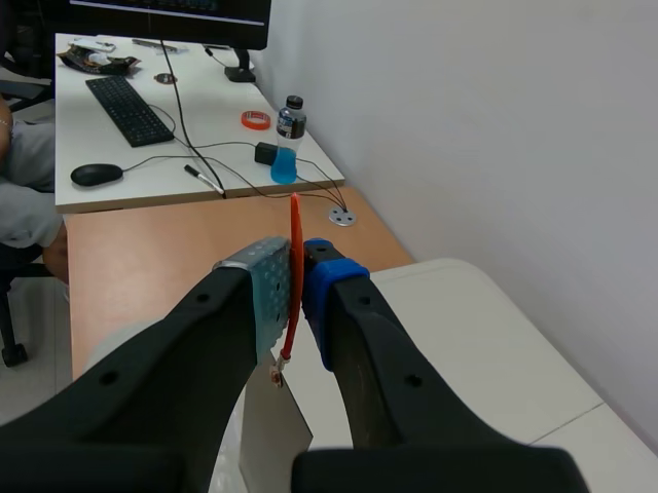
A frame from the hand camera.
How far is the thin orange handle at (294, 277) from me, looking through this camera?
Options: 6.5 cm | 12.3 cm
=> 12.3 cm
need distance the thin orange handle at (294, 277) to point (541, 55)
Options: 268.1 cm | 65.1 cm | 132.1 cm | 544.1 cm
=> 65.1 cm
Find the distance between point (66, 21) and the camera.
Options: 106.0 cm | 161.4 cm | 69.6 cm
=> 106.0 cm
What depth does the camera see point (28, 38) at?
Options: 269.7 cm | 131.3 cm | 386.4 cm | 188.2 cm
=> 188.2 cm
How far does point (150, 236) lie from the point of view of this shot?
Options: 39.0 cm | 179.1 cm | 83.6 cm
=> 83.6 cm
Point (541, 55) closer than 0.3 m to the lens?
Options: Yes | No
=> No
